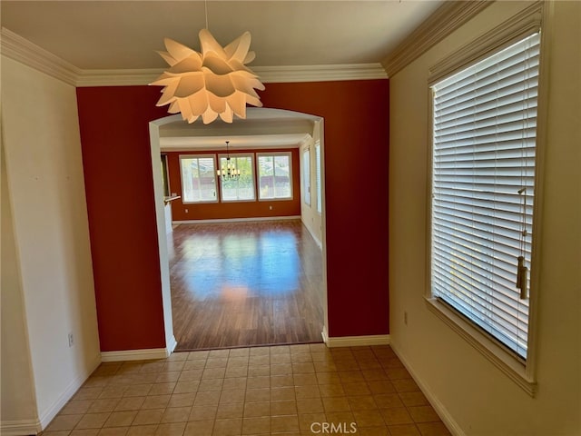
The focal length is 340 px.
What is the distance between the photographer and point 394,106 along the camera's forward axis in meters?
2.75

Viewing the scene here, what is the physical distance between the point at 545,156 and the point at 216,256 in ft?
19.4

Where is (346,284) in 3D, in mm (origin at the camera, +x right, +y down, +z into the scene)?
(500, 597, 3059)

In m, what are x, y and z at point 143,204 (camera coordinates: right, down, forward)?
(-1.23, -0.11, 2.87)

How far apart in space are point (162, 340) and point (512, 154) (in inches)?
115

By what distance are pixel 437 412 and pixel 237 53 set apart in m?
2.35

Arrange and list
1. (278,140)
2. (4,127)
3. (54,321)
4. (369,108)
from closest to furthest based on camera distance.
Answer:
1. (4,127)
2. (54,321)
3. (369,108)
4. (278,140)

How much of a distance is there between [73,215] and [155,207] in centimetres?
60

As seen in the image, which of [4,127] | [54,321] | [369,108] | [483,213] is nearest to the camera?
[483,213]

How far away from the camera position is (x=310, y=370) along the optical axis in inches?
107

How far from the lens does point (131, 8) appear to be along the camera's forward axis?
5.63 ft

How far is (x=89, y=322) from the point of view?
2.79 m

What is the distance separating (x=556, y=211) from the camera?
1.22 m

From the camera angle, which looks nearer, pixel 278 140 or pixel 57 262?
pixel 57 262

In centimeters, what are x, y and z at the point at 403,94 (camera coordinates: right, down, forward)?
(85, -93, 256)

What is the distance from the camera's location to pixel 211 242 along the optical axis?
313 inches

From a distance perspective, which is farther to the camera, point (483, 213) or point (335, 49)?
point (335, 49)

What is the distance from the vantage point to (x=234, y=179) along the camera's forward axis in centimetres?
1092

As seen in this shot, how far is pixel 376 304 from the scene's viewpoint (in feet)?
10.1

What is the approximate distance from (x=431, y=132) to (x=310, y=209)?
6.38 metres

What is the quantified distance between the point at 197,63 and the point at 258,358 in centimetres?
244

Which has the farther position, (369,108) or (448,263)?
(369,108)

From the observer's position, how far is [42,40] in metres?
2.06
